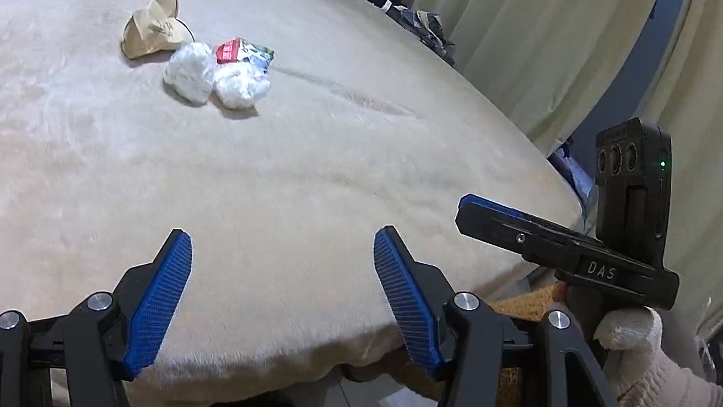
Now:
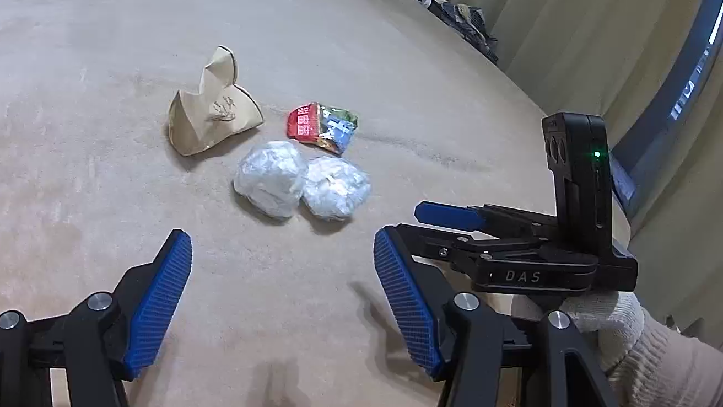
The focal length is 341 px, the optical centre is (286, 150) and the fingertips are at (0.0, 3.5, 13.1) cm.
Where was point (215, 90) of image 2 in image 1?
[159, 14]
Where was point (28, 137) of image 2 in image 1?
[20, 39]
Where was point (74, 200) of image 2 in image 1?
[46, 77]
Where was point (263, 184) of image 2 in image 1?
[183, 69]
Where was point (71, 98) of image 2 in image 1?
[55, 20]
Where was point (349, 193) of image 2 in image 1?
[250, 84]
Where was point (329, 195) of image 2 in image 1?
[234, 84]
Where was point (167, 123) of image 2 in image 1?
[122, 38]
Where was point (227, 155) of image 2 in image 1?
[163, 62]
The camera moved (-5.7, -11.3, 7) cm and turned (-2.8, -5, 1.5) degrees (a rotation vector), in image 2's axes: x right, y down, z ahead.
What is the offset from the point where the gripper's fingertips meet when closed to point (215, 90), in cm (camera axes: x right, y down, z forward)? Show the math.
Same point in image 1: (159, 14)
Lens distortion: too large to triangulate
Estimated depth: about 26.9 cm
Right of the camera = (x - centre x) * depth / focal length = (215 - 286) * 26.9 / 341 = -5.6 cm
Down from the camera = (y - centre y) * depth / focal length = (90 - 150) * 26.9 / 341 = -4.7 cm
Offset = (right, down, depth) - fingertips = (-5.6, -4.7, 26.9) - (0.0, 3.5, 13.1) = (-5.6, -8.2, 13.8) cm
Between the fingers? no
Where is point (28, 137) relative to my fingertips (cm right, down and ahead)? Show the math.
Same point in image 1: (20, 39)
Lens distortion: too large to triangulate
Estimated depth: about 21.3 cm
Right of the camera: about -20.4 cm
Down from the camera: about -1.1 cm
Offset = (right, down, depth) - fingertips = (-20.4, -1.1, 21.3) - (0.0, 3.5, 13.1) = (-20.4, -4.6, 8.2) cm
Between the fingers? no
